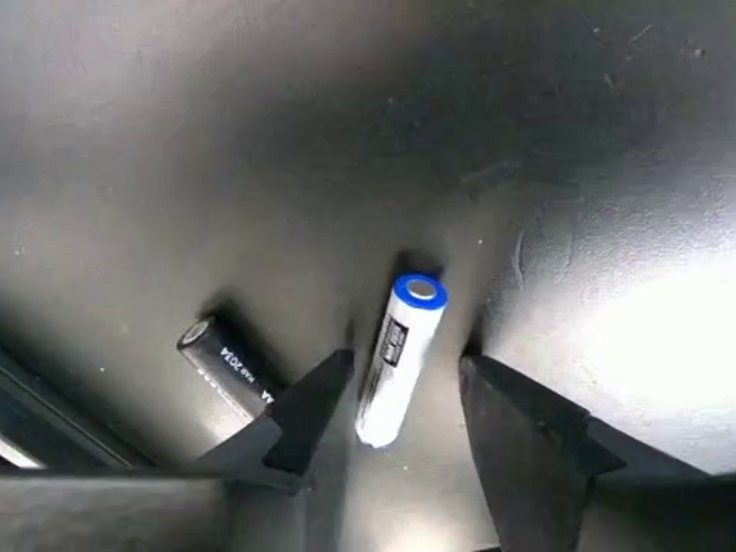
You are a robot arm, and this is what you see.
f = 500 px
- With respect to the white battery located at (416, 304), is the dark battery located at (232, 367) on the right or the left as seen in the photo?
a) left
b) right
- a
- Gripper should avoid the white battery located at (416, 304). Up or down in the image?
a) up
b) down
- b
